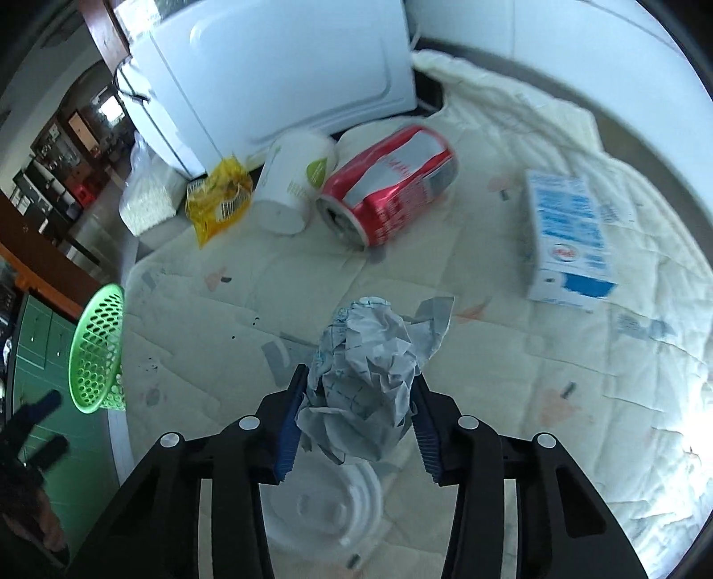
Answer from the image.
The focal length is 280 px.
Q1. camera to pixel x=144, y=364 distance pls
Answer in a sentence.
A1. Seen from the camera, pixel x=144, y=364 lies at a depth of 210 millimeters.

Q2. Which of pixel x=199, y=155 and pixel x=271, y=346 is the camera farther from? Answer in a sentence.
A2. Between pixel x=199, y=155 and pixel x=271, y=346, the more distant from the lens is pixel x=199, y=155.

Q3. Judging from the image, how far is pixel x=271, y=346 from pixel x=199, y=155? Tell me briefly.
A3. The estimated distance from pixel x=199, y=155 to pixel x=271, y=346 is 248 millimeters.

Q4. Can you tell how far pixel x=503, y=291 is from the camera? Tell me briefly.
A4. Pixel x=503, y=291 has a depth from the camera of 179 millimeters.

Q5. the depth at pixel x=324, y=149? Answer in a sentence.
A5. The distance from the camera to pixel x=324, y=149 comes out to 216 millimeters.

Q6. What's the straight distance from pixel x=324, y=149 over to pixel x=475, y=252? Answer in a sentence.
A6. The segment joining pixel x=324, y=149 and pixel x=475, y=252 has a length of 157 millimeters.

